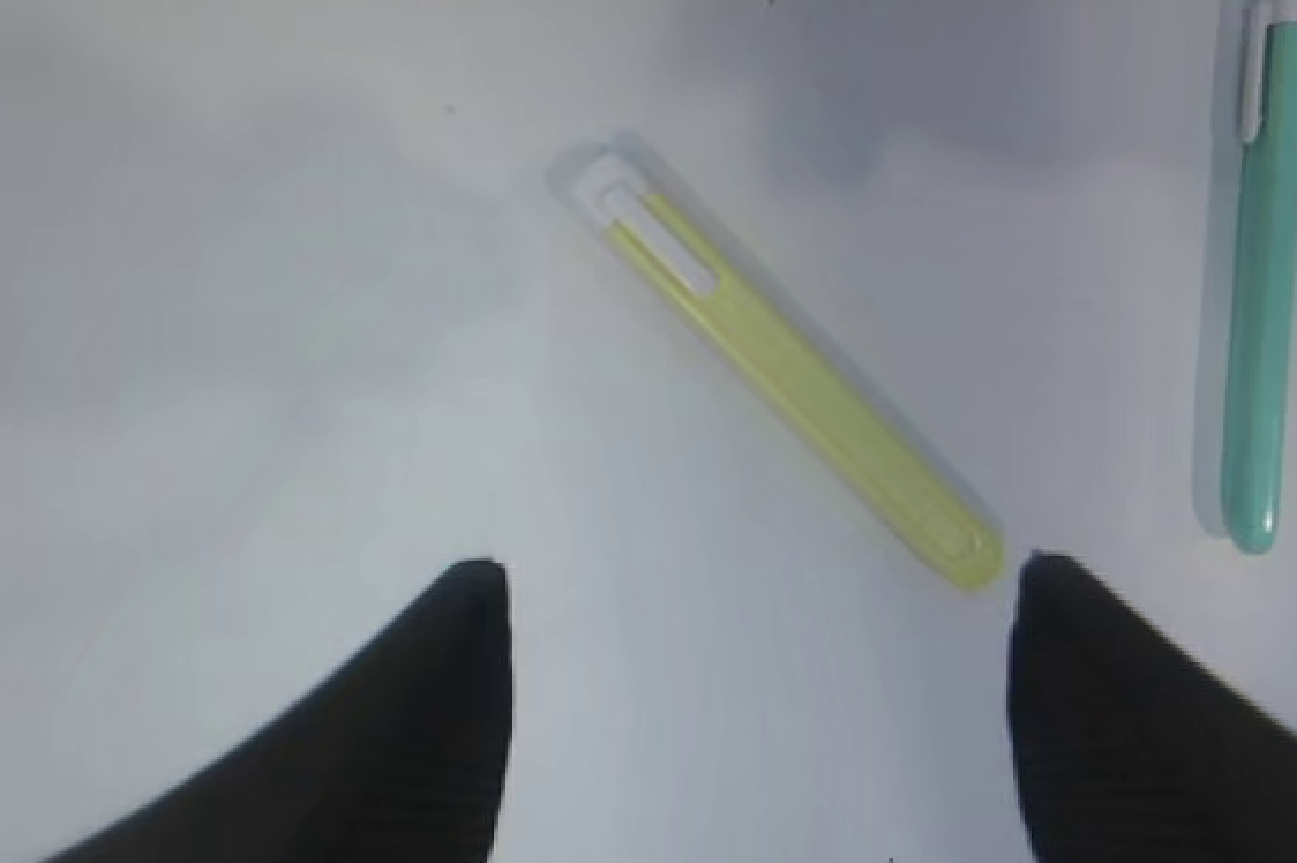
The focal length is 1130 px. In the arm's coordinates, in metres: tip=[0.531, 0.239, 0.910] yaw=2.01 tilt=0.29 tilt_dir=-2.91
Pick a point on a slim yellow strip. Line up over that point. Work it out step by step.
Slim yellow strip: pixel (785, 379)
Spot straight below the gripper: (714, 430)
Error right in the image ≈ 0.014 m
Error up in the image ≈ 0.012 m
Image right, in the arm's axes = (cos(yaw), sin(yaw)) = (cos(2.01), sin(2.01)) = (-0.425, 0.905)
Image up, in the arm's axes = (-sin(yaw), cos(yaw)) = (-0.905, -0.425)
Move = error right · image right + error up · image up = 0.014 · (-0.425, 0.905) + 0.012 · (-0.905, -0.425) = (-0.017, 0.008) m
Target = tip + move = (0.531, 0.239) + (-0.017, 0.008) = (0.514, 0.247) m
Distance to move = √((-0.017)² + 0.008²) = 0.019 m
Already lined up (within 0.02 m)? 0.019 < 0.02, so yes
